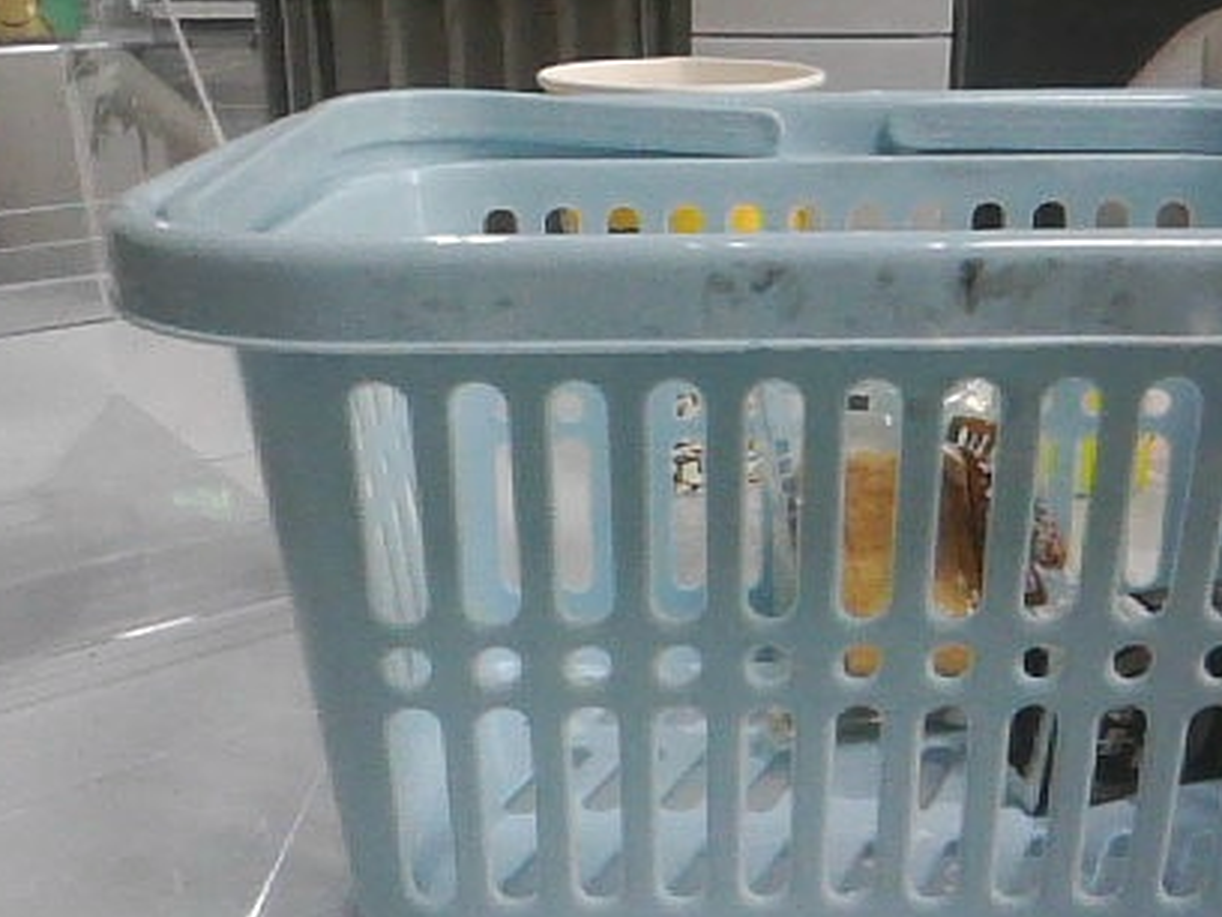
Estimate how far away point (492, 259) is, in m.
0.252
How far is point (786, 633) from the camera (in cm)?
30.7
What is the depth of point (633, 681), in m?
0.312
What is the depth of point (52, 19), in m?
0.590
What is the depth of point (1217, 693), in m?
0.314
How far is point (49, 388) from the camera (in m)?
0.814
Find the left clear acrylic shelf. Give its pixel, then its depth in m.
(13, 480), 0.674 m
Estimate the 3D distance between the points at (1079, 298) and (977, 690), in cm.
9.2
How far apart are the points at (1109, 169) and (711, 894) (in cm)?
26.3
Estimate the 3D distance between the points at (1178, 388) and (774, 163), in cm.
21.3
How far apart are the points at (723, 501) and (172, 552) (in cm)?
36.9
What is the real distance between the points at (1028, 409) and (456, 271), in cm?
11.0
